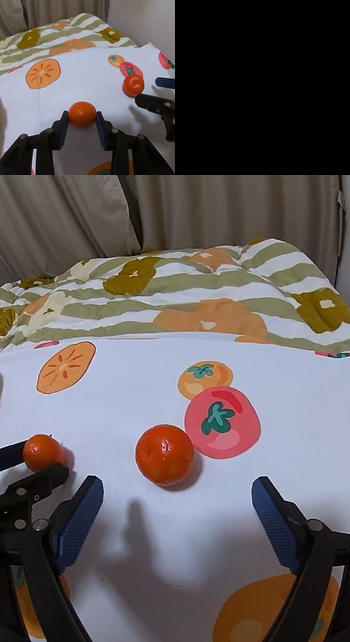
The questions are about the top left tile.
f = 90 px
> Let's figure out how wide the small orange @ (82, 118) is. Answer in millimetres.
35 millimetres.
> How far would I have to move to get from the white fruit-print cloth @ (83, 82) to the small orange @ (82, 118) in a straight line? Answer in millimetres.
77 millimetres.
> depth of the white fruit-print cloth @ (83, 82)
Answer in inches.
6.4 inches.
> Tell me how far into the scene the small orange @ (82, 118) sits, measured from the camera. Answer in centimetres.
10.1 centimetres.
